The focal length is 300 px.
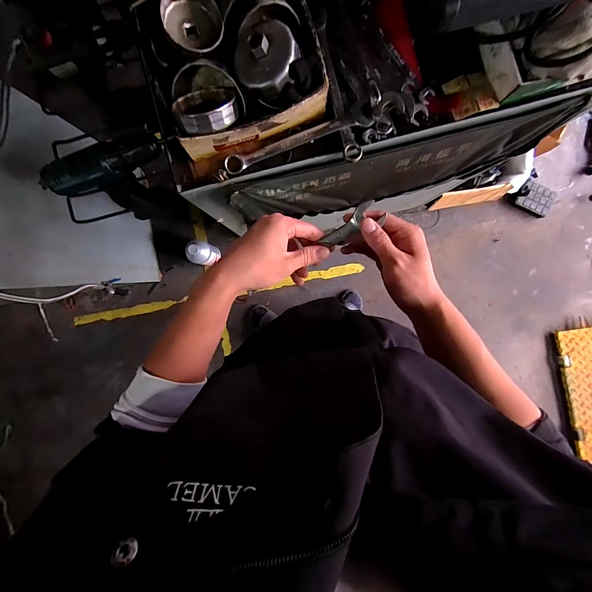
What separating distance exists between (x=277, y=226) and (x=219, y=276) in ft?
0.269

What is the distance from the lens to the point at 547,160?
1.472 meters

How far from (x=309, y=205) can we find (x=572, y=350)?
157.8cm

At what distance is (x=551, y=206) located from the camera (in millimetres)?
1392

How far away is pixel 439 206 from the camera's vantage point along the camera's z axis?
1303mm

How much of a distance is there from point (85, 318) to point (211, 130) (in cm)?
148.6

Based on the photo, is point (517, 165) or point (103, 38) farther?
point (517, 165)

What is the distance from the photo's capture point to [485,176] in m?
1.235

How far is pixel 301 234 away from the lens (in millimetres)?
351

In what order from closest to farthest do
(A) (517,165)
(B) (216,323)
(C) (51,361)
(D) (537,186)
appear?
1. (B) (216,323)
2. (A) (517,165)
3. (D) (537,186)
4. (C) (51,361)

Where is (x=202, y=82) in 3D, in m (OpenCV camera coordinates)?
(-0.122, -0.277, 0.395)

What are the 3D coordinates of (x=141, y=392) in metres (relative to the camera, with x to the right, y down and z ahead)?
(-0.169, 0.106, 0.333)

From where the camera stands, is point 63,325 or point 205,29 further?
point 63,325

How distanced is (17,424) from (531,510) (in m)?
2.098

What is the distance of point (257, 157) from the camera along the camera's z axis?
442 mm

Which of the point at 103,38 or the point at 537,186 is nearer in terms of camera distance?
the point at 103,38

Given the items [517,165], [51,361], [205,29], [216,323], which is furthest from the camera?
[51,361]

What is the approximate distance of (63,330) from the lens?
1.515 metres

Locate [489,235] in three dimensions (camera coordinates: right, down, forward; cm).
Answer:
(92.8, -29.3, 146.4)

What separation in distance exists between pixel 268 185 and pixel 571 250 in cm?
168.3

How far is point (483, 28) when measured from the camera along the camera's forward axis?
42.5 centimetres

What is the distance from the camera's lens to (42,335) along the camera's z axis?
4.934 ft

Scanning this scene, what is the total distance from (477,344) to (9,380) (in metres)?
2.000
